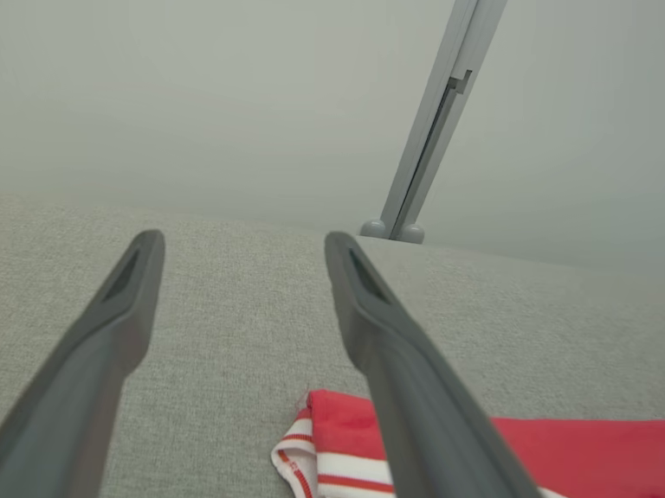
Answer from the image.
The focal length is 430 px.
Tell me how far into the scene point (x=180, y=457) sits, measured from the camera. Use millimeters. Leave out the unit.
198
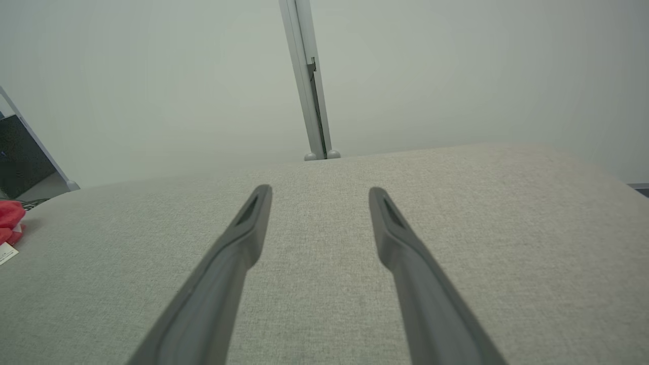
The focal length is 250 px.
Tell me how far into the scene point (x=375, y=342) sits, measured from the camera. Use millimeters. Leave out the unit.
175
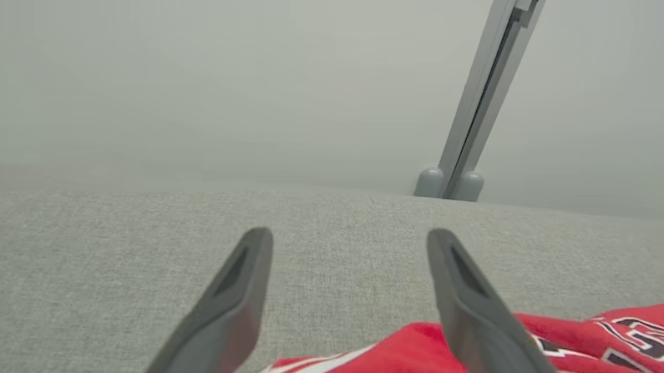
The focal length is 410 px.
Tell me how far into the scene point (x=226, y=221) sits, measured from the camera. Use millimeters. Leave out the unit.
302
